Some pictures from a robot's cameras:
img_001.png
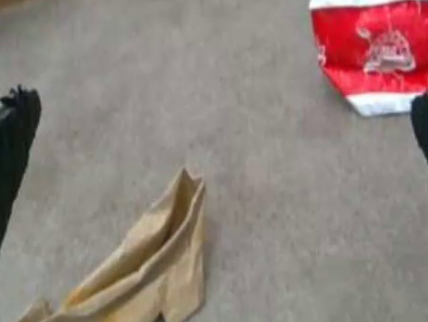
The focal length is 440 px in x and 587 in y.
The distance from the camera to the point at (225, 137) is 20.6 inches.
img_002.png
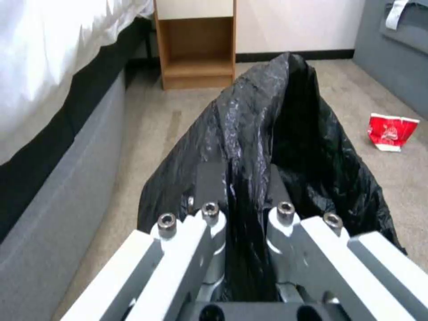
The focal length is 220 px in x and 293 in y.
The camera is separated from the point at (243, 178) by 4.3 inches.
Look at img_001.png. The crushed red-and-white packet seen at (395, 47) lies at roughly 18.4 inches from the camera.
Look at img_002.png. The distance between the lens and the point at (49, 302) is 16.5 inches.
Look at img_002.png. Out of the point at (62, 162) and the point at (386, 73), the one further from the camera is the point at (386, 73).
